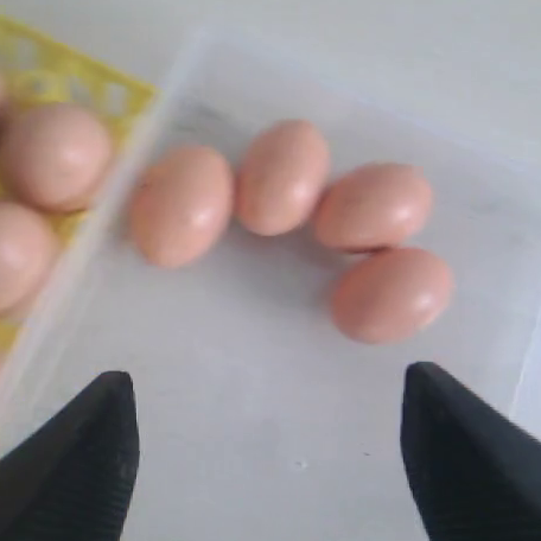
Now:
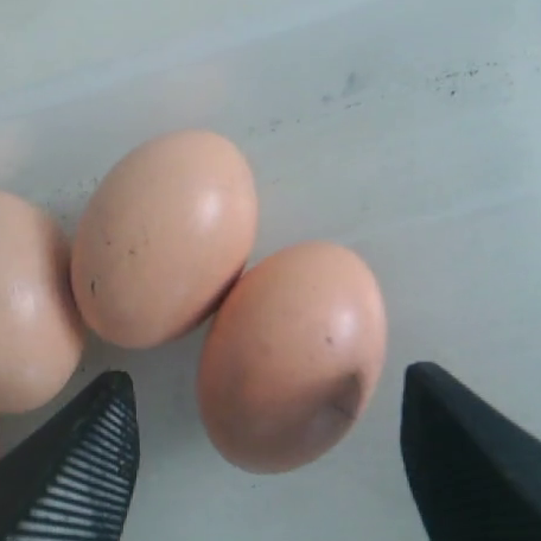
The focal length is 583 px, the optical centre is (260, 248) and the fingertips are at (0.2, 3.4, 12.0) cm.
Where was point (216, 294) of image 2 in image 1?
[374, 247]
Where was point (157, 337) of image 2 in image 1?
[336, 246]
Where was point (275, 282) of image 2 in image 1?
[413, 259]
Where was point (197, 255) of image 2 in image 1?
[382, 226]
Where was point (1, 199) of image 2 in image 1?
[317, 137]
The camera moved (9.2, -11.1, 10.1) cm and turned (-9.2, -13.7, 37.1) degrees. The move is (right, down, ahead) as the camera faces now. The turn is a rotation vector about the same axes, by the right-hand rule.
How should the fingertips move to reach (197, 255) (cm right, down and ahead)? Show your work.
Same point in image 1: (382, 226)
Lens distortion: small
Corrected for the turn = (382, 226) rotated by (9.2, 13.7, -37.1) degrees = (459, 7)
Disparity in x = 459 − 197 = 262 px
Pixels from centre = 459 − 260 = 199 px
Depth = (focal length × move right − pixels from centre × move ahead) ÷ disparity = (583 × 9.2 − 199 × 10.1) ÷ 262 = (5363.6 − 2009.9) ÷ 262 = 3353.7 ÷ 262 = 12.8 cm
Right of the camera = (x − centre x) × depth ÷ focal length = (197 − 260) × 12.8 ÷ 583 = -1.4 cm
Down from the camera = (y − centre y) × depth ÷ focal length = (255 − 248) × 12.8 ÷ 583 = 0.2 cm
Offset = (right, down, depth) − fingertips = (-1.4, 0.2, 12.8) − (0.2, 3.4, 12.0) = (-1.6, -3.2, 0.8) cm
Would the fingertips close on that exact spot? no
